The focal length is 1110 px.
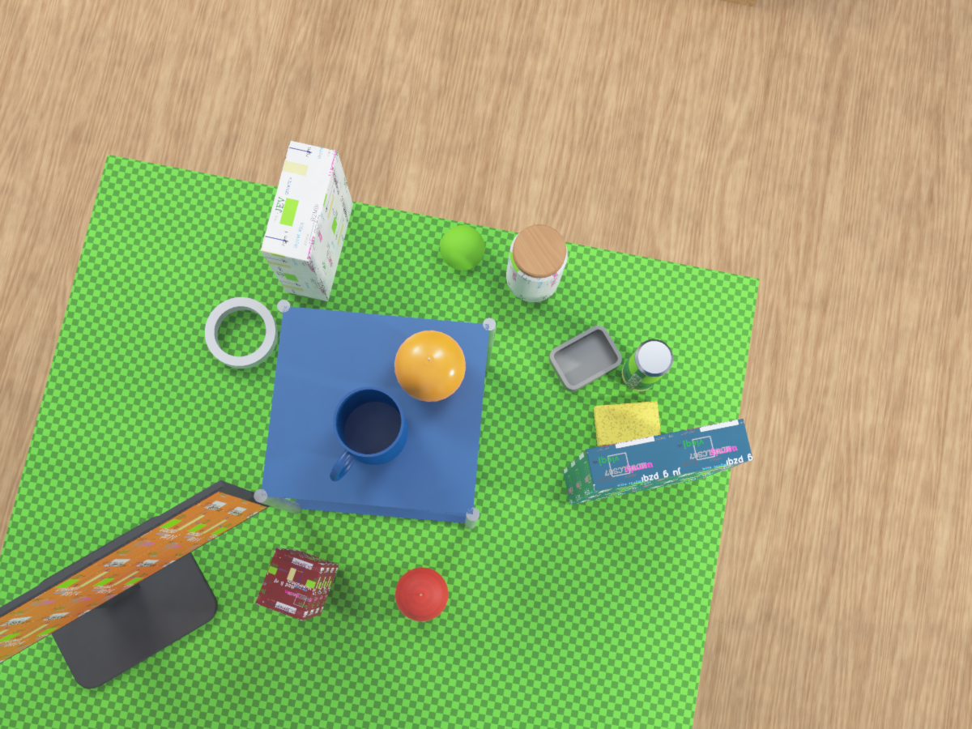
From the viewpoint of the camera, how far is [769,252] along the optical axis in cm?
247.2

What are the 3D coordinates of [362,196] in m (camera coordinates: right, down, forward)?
(-0.274, -0.373, 2.472)

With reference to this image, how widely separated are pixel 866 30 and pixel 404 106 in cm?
108.2

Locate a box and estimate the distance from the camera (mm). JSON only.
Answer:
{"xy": [656, 461], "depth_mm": 1333}

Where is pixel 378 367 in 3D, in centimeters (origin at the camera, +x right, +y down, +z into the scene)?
(-13.1, 0.3, 135.4)

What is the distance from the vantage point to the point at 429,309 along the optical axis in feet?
5.470

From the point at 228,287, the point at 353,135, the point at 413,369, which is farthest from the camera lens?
the point at 353,135

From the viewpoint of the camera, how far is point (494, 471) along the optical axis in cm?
162.6

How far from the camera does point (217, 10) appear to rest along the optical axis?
8.343ft

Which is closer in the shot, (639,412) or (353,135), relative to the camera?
(639,412)

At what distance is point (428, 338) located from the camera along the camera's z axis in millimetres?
1290

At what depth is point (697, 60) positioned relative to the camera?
8.365ft

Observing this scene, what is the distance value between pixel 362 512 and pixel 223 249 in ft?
1.476

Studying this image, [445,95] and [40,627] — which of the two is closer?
[40,627]

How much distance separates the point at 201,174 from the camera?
1697 millimetres

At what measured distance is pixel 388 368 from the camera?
1354mm

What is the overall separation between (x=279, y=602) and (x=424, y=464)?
0.874 ft

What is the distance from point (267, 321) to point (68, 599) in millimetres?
518

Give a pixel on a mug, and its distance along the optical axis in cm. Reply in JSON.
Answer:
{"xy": [368, 428], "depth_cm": 133.6}
